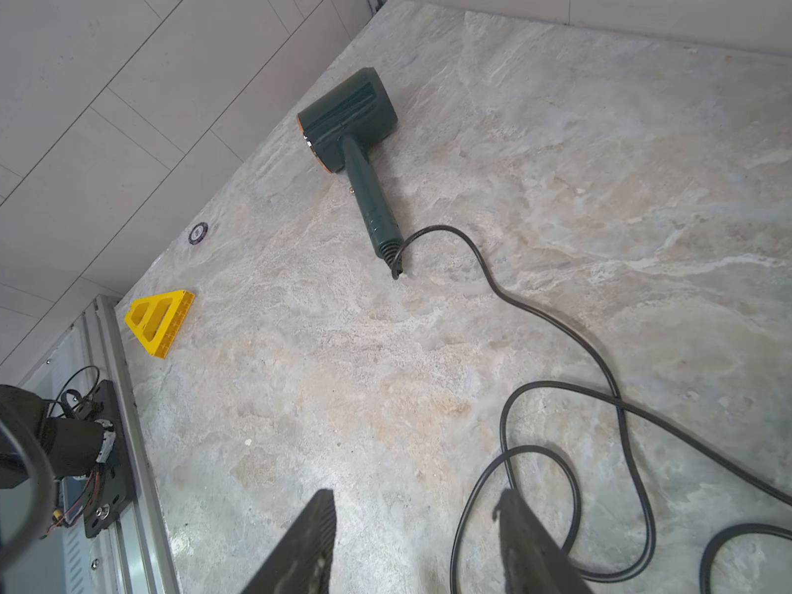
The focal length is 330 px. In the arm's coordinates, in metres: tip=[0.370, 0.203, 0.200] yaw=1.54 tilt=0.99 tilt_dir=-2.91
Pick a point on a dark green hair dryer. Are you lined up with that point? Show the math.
Dark green hair dryer: at (350, 119)
Going straight down, the gripper lands at: (507, 501)
Offset right in the picture ≈ -0.137 m
Offset up in the picture ≈ 0.392 m
Picture right, in the arm's axes = (cos(yaw), sin(yaw)) = (cos(1.54), sin(1.54)) = (0.031, 1.000)
Picture up, in the arm's axes = (-sin(yaw), cos(yaw)) = (-1.000, 0.031)
Move = offset right × picture right + offset up × picture up = -0.137 × (0.031, 1.000) + 0.392 × (-1.000, 0.031) = (-0.396, -0.125) m
New position = tip + move = (0.370, 0.203) + (-0.396, -0.125) = (-0.026, 0.078) m
Length of the move = √((-0.396)² + (-0.125)²) = 0.415 m
Lined up (within 0.02 m)? 0.415 ≥ 0.02, so no
